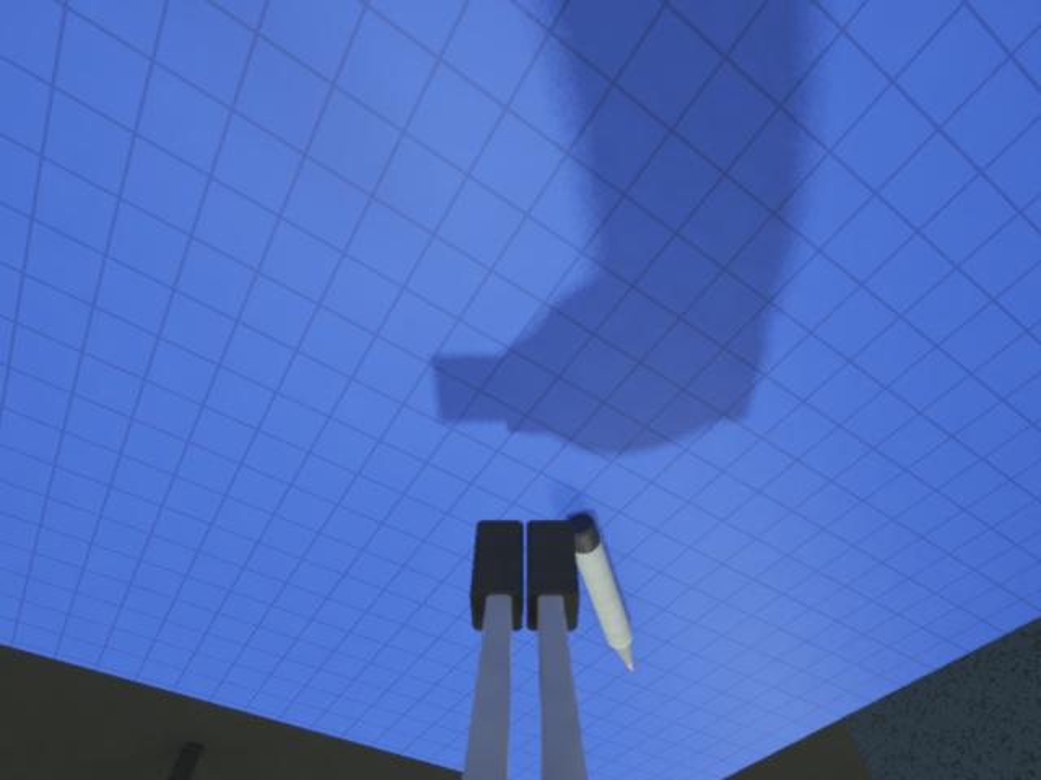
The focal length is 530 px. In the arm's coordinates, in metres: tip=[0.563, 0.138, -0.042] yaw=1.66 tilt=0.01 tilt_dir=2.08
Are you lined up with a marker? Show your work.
Marker: pixel (602, 585)
Going straight down, the gripper lands at: (522, 424)
Error right in the image ≈ 0.029 m
Error up in the image ≈ -0.066 m
Image right, in the arm's axes = (cos(yaw), sin(yaw)) = (cos(1.66), sin(1.66)) = (-0.089, 0.996)
Image up, in the arm's axes = (-sin(yaw), cos(yaw)) = (-0.996, -0.089)
Move = error right × image right + error up × image up = 0.029 × (-0.089, 0.996) + (-0.066) × (-0.996, -0.089) = (0.063, 0.035) m
Goal = tip + move = (0.563, 0.138) + (0.063, 0.035) = (0.626, 0.173) m
Distance to move = √(0.063² + 0.035²) = 0.072 m
Lined up (within 0.02 m)? 0.072 ≥ 0.02, so no
